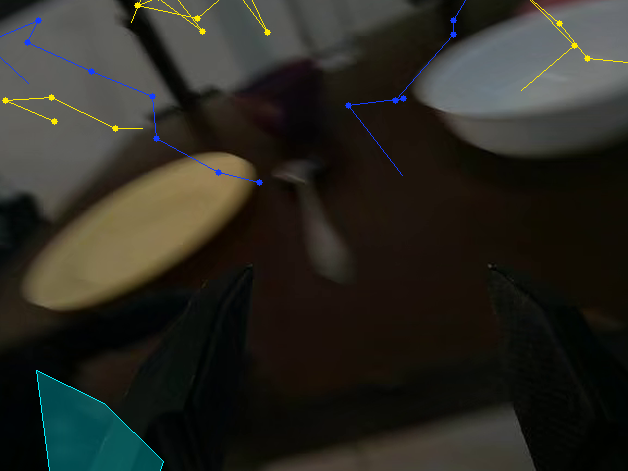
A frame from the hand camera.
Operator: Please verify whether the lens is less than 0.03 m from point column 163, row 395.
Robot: No
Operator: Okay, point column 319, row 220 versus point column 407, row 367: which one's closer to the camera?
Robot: Point column 407, row 367
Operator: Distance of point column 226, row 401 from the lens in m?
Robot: Approx. 0.083 m
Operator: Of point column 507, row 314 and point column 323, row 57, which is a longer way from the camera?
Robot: Point column 323, row 57
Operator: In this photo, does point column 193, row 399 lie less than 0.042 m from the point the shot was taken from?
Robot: No
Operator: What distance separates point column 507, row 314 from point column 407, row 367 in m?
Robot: Approx. 0.110 m
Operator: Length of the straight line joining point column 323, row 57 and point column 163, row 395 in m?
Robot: Approx. 0.682 m
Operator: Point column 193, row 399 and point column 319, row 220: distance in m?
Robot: Approx. 0.265 m
